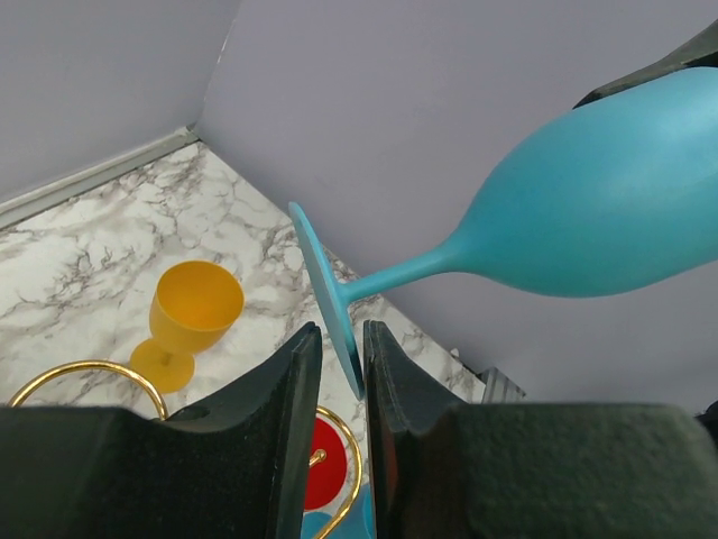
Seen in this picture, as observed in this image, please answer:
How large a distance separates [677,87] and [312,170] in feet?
2.22

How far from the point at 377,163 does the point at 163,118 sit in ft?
1.20

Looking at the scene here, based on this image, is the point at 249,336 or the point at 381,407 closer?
the point at 381,407

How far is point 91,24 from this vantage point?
1.562 ft

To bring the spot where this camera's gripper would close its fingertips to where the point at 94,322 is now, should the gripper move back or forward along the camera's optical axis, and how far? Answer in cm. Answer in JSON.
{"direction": "forward", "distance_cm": 37.0}

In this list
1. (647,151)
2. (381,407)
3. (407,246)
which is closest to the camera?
(381,407)

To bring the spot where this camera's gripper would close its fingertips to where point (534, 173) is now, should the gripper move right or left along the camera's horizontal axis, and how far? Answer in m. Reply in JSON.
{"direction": "right", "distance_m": 0.068}

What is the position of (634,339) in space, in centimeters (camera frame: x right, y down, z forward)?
(45.7, 10.8, 73.5)

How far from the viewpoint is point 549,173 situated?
0.504 ft

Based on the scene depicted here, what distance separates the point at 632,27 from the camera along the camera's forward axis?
0.51 m

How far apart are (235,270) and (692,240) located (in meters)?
0.61

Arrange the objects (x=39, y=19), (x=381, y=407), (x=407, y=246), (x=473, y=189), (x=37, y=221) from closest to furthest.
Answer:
(x=381, y=407) → (x=39, y=19) → (x=37, y=221) → (x=473, y=189) → (x=407, y=246)

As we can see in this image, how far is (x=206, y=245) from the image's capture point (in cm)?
67.2

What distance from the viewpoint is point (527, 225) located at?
0.15 meters

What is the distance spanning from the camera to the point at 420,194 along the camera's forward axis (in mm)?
742

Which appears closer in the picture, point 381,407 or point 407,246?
point 381,407

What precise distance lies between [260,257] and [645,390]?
0.72 meters

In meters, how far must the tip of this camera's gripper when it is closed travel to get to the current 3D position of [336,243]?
0.71

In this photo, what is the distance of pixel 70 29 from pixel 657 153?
0.56m

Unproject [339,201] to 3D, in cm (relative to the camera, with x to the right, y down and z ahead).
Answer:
(-4.4, -13.5, 80.6)

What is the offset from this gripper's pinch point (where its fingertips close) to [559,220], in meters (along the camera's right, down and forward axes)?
(0.075, -0.037, 0.001)

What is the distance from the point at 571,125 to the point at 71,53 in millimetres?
546

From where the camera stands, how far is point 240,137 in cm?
81.3

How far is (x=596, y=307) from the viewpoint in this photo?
0.73m

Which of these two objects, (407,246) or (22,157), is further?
(407,246)

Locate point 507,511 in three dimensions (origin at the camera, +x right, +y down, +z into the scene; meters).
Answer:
(0.010, 0.016, 0.030)

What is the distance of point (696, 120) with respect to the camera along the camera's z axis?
14.6 centimetres
